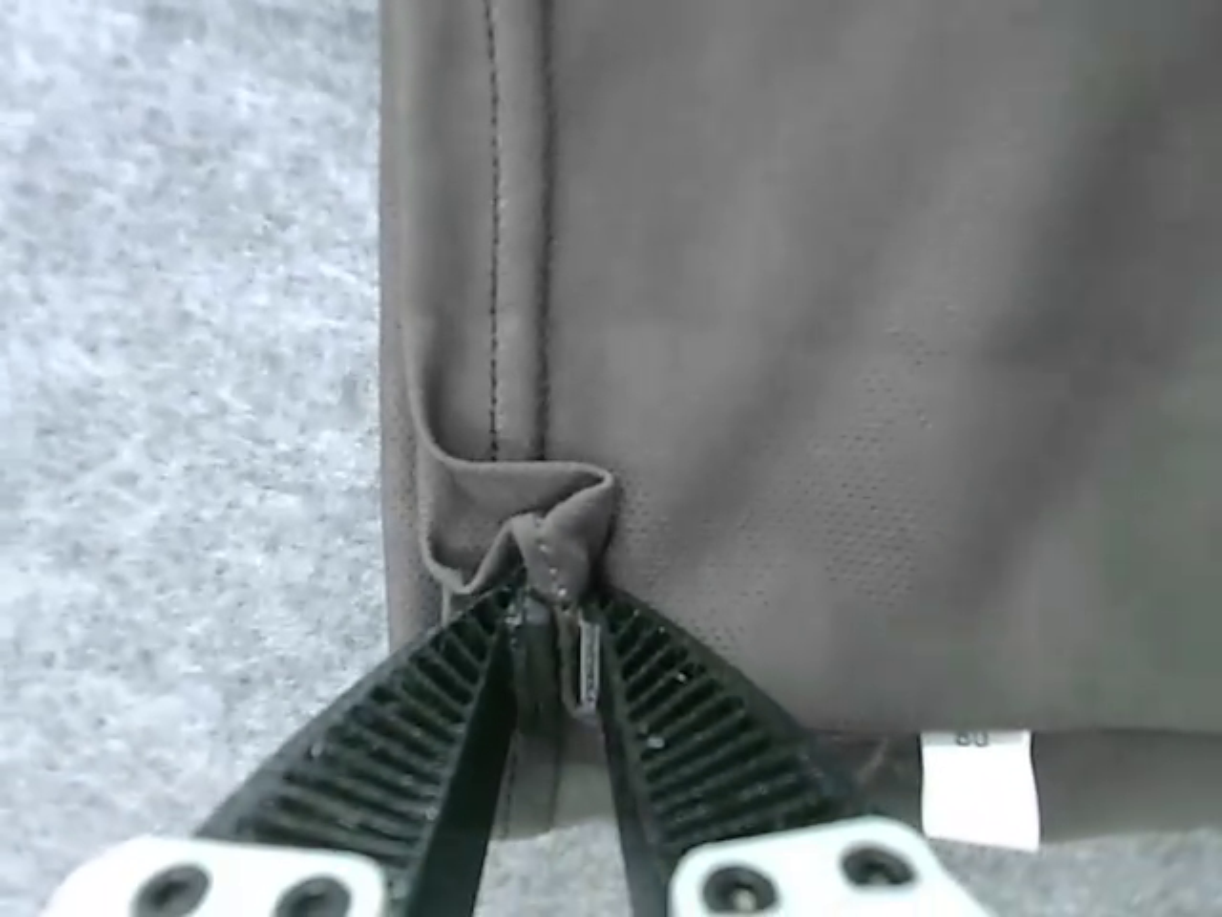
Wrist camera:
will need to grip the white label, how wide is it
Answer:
The white label measures 1.6 cm across.
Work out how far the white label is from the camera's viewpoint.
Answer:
The scene depth at the white label is 12.6 cm.
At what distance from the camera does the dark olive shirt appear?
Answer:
The distance from the camera to the dark olive shirt is 11.3 cm.
